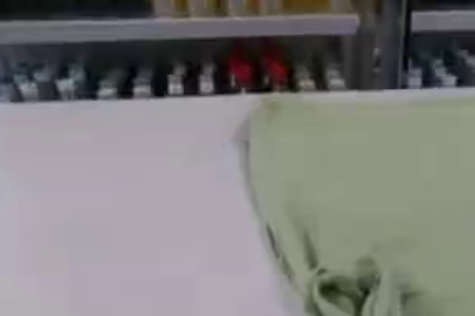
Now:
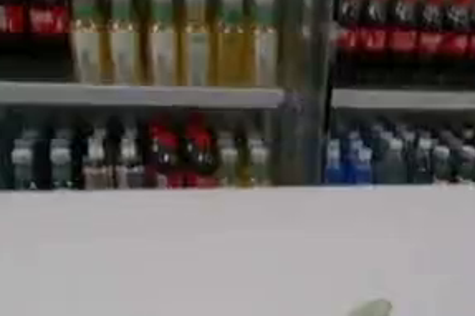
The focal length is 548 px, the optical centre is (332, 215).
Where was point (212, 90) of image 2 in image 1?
[287, 17]
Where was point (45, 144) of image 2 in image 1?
[128, 83]
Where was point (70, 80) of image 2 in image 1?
[148, 15]
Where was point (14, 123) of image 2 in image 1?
[100, 64]
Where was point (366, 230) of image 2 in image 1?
[442, 133]
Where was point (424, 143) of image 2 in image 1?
out of view
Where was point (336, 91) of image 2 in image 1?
[416, 15]
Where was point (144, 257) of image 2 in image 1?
[203, 160]
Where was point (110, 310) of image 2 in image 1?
[164, 207]
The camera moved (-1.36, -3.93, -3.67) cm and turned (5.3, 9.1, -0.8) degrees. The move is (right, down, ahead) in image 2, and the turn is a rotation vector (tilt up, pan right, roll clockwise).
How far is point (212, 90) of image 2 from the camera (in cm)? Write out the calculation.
In image 1: (287, 17)
Lens distortion: small
Corrected for the turn = (287, 17) rotated by (-5.3, -9.1, 0.8) degrees = (202, 67)
Parallax in y = 67 - 90 = -23 px
Pixels from centre = 67 - 215 = -148 px
Depth = (focal length × move down - pixels from centre × move ahead) / parallax = (548 × (-3.93) - (-148) × (-3.67)) / (-23) = (-2153.64 - 543.16) / (-23) = -2696.8 / (-23) = 117.3 cm
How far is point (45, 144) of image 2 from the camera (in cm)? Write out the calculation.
In image 1: (128, 83)
Lens distortion: small
Corrected for the turn = (128, 83) rotated by (-5.3, -9.1, 0.8) degrees = (28, 124)
Parallax in y = 124 - 144 = -20 px
Pixels from centre = 124 - 215 = -91 px
Depth = (focal length × move down - pixels from centre × move ahead) / parallax = (548 × (-3.93) - (-91) × (-3.67)) / (-20) = (-2153.64 - 333.97) / (-20) = -2487.61 / (-20) = 124.4 cm
